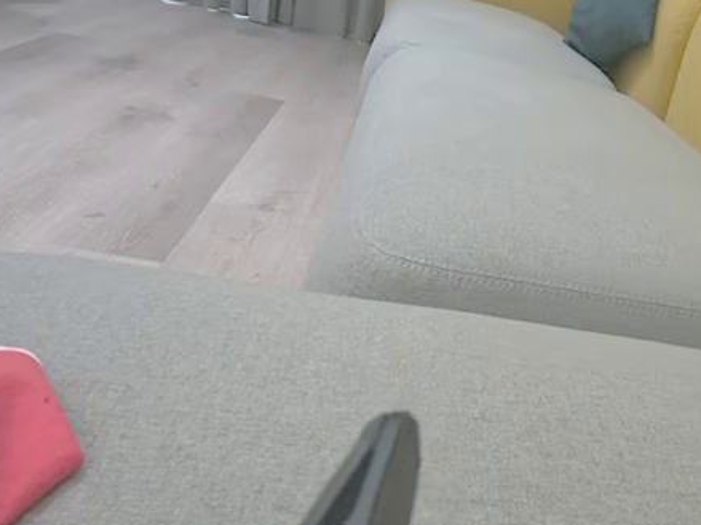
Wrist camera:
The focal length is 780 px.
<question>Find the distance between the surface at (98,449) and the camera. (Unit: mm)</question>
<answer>It's about 326 millimeters away.</answer>
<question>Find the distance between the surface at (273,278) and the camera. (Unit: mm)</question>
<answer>It's about 1378 millimeters away.</answer>
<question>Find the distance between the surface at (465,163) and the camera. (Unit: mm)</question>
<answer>It's about 841 millimeters away.</answer>
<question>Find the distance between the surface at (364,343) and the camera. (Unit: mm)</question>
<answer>It's about 432 millimeters away.</answer>
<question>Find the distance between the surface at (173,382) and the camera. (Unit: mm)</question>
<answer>It's about 377 millimeters away.</answer>
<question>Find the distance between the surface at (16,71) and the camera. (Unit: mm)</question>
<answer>It's about 2309 millimeters away.</answer>
